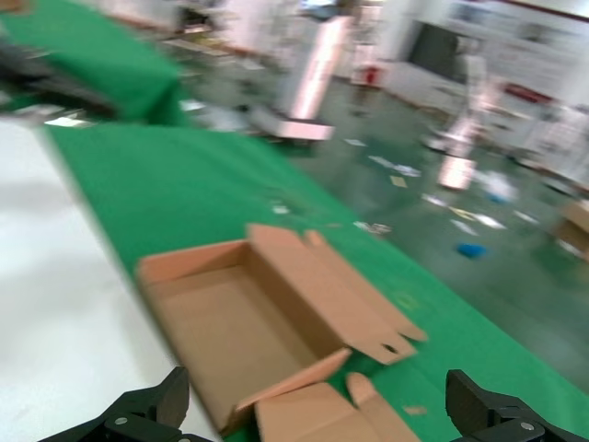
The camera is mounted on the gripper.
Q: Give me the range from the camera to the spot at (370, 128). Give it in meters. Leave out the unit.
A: 5.226
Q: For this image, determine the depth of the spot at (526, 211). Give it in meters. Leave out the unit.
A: 4.328
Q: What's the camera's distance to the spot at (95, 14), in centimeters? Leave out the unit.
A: 179.7
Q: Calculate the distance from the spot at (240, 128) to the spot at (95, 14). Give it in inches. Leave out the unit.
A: 67.2
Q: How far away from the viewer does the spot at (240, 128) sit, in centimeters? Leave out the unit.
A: 342.6
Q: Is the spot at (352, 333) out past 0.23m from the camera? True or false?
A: True
